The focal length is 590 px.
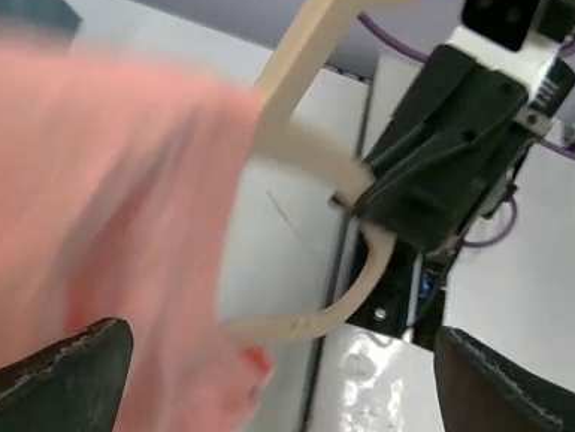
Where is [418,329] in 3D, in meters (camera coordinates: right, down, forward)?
(0.141, 0.122, 0.620)

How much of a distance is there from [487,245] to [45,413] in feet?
2.159

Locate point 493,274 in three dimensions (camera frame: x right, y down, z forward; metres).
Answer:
(0.242, 0.069, 0.679)

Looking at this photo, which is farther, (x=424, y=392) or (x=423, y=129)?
(x=424, y=392)

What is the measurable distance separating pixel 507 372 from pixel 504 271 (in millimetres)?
622

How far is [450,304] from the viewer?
64.6cm

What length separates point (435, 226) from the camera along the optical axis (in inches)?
12.45

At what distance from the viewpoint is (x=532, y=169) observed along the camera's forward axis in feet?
2.563

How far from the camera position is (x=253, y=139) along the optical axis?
6.48 inches

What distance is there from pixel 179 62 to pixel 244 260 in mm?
274

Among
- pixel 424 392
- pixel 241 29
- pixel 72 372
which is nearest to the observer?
pixel 72 372

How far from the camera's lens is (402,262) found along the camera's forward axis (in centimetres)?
62.1

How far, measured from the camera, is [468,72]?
1.050 feet

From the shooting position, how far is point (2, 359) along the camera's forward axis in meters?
0.141

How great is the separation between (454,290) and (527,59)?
0.369m

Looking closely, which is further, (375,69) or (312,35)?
(375,69)

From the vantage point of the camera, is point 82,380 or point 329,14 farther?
point 329,14

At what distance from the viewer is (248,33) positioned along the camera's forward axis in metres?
0.803

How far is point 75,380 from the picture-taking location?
0.117 metres

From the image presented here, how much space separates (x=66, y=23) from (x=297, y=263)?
312 millimetres

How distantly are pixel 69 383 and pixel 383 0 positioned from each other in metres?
0.130

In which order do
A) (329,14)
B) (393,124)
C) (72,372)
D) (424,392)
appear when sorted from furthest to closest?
(424,392) → (393,124) → (329,14) → (72,372)

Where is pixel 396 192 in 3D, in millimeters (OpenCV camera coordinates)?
(52, -11, 281)
